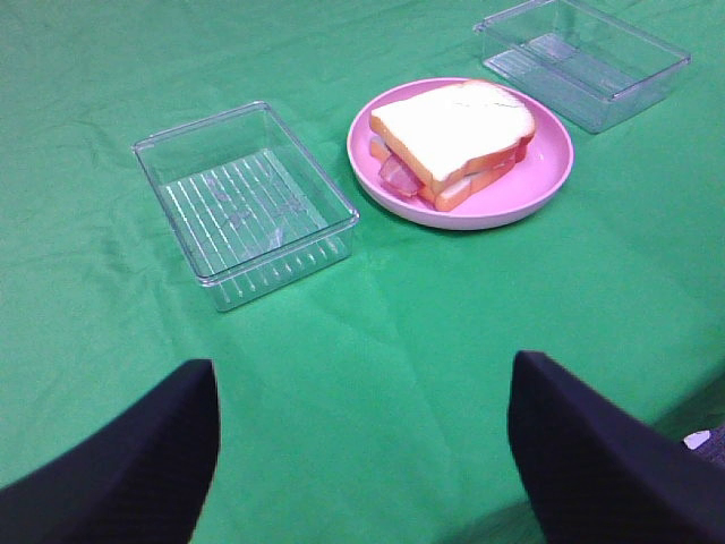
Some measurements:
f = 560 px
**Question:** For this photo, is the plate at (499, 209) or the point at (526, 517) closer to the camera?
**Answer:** the point at (526, 517)

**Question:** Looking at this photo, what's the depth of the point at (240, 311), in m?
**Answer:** 0.441 m, roughly.

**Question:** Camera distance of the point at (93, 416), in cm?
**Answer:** Estimated at 38.5 cm.

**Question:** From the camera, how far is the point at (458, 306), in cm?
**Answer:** Depth: 44.0 cm.

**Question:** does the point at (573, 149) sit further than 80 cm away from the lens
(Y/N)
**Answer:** N

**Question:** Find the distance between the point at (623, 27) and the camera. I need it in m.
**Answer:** Maybe 0.646 m.

